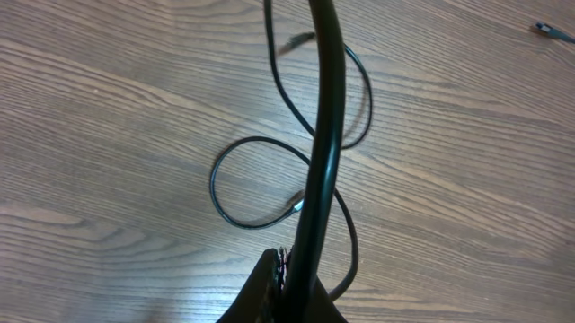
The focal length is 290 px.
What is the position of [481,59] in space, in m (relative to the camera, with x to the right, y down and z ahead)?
(0.252, -0.134, 0.379)

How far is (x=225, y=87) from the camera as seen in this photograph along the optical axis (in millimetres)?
334

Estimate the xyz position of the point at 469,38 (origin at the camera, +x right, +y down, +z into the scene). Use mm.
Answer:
(235, -161, 375)

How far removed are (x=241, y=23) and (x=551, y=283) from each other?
553 mm

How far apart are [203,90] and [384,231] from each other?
0.282 m

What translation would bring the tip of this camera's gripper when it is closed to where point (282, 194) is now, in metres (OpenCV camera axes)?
(-0.006, 0.005, 0.256)

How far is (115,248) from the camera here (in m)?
0.327

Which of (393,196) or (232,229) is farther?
(393,196)

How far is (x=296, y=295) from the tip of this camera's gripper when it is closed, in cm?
3.2

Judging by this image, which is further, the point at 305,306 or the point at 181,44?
the point at 181,44

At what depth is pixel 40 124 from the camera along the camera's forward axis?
30.8cm

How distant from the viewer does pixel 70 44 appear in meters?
0.307

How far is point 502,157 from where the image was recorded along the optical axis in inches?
15.45

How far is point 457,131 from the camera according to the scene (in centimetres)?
38.0

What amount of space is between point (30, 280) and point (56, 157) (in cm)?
13.8

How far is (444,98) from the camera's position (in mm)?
374

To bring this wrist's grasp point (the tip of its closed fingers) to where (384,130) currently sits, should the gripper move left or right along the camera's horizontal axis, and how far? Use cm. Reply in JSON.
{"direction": "right", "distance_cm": 12.0}

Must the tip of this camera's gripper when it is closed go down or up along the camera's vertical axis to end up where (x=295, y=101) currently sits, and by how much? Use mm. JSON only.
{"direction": "up", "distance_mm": 105}

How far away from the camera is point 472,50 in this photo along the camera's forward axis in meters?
0.376

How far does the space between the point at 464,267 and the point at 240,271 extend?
0.991ft

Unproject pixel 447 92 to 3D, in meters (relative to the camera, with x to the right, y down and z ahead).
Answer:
(0.206, -0.089, 0.375)

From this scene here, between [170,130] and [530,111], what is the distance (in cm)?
46.9

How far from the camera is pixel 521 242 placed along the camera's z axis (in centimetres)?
40.5

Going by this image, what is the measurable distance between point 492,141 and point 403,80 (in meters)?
0.152

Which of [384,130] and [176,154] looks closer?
[176,154]
